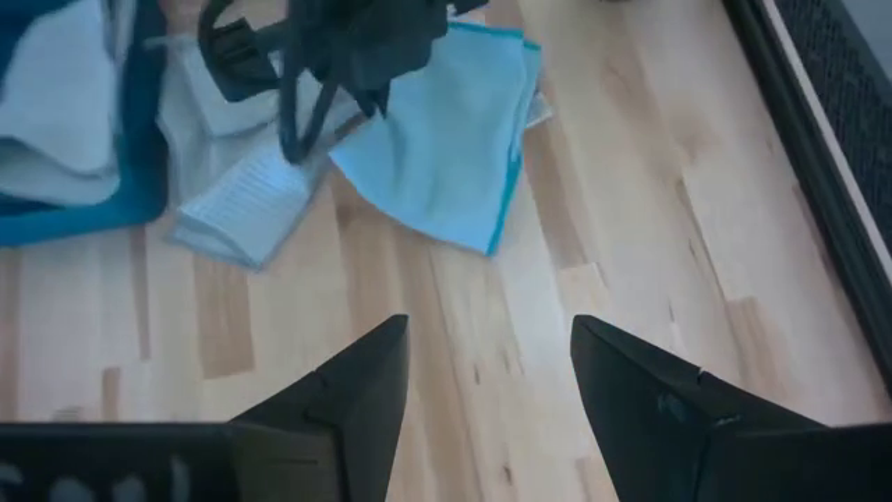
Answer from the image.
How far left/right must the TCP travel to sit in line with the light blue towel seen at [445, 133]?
left: 1.3 centimeters
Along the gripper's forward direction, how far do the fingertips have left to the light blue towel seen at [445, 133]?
31.6 centimeters
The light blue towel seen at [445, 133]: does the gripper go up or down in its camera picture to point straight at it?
up
